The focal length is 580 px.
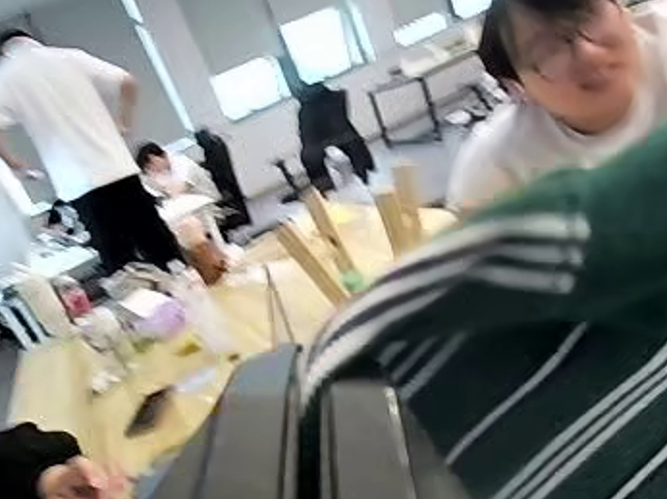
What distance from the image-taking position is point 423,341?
0.084 meters

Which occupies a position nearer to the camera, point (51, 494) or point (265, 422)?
point (265, 422)

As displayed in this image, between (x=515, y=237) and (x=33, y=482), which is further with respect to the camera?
(x=33, y=482)

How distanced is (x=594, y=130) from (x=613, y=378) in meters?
0.922

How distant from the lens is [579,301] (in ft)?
0.288

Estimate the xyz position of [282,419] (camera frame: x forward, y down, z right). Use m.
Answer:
(0.066, 0.020, -0.006)

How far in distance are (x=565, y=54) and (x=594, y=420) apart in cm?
85.6

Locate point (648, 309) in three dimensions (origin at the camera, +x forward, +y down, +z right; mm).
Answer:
(96, 10, 49)

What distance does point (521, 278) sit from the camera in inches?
3.33

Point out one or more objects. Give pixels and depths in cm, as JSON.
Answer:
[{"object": "T-shirt", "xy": [664, 378], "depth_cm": 9.8}]

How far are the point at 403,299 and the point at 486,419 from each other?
0.028 meters

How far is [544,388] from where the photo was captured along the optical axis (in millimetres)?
95

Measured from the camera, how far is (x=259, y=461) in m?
0.061

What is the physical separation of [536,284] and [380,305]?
2.2 centimetres

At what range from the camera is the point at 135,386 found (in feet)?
3.570

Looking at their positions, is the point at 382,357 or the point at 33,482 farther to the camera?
the point at 33,482

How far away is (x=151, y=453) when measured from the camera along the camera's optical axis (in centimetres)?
82.6

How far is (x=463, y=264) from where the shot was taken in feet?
0.274
